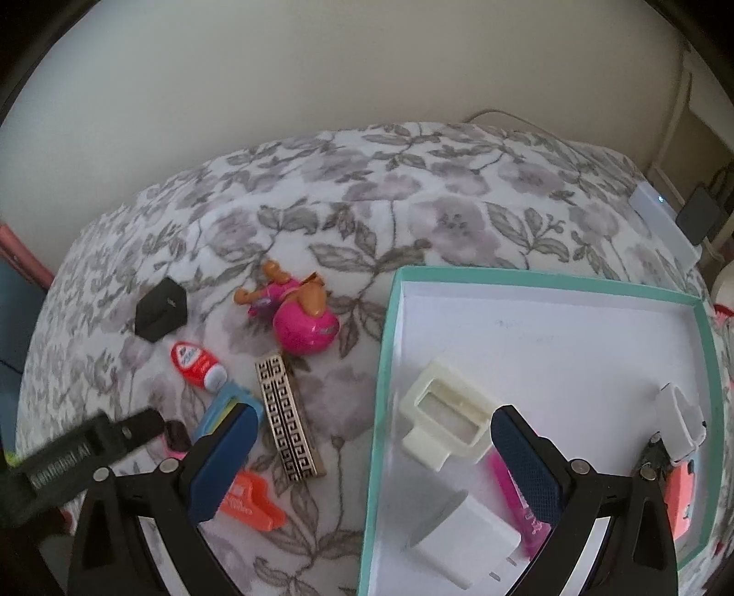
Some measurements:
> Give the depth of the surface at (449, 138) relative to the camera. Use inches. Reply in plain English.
About 11.0 inches.
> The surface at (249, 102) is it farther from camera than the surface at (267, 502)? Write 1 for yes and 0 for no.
1
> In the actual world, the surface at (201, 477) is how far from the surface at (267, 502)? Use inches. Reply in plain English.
Looks like 4.1 inches.
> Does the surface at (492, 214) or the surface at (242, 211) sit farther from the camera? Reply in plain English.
The farther one is the surface at (242, 211).
